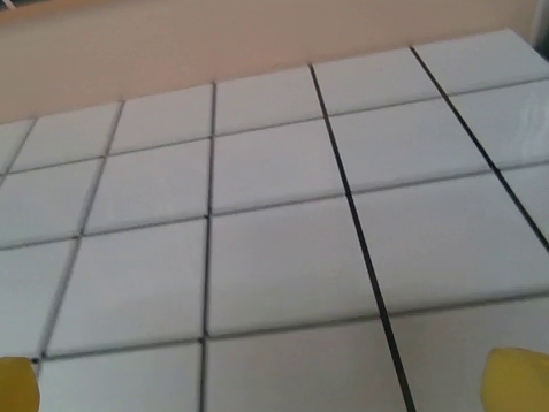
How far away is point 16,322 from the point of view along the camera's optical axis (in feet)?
0.925

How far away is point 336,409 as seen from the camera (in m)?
0.219

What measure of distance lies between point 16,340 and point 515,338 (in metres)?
0.284

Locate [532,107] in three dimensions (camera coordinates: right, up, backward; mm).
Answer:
(199, 76, -363)

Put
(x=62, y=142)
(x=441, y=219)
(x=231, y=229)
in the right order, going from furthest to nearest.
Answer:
(x=62, y=142) → (x=231, y=229) → (x=441, y=219)

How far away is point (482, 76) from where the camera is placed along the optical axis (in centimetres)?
40.3

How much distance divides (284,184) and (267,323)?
117 mm

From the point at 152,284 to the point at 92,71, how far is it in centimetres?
27.1

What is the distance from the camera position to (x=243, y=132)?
0.397 m

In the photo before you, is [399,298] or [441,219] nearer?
[399,298]

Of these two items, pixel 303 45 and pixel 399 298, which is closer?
pixel 399 298

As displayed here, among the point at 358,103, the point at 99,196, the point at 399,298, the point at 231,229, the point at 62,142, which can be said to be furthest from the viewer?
the point at 62,142

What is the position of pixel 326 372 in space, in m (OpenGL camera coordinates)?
(0.026, -0.085, -0.232)

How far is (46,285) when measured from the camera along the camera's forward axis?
30.1 cm

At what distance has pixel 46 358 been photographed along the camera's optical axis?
0.260 m

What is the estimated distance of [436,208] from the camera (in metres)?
0.301

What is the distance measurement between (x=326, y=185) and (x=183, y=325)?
14.1 cm

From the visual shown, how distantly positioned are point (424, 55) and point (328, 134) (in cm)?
14.7

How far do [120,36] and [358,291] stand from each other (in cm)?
33.5

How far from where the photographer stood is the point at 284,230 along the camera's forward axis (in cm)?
30.7

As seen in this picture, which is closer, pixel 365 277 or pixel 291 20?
pixel 365 277

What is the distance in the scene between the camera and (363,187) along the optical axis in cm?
32.7

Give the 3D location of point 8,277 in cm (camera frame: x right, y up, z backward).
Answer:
(-19.0, -5.2, -31.2)
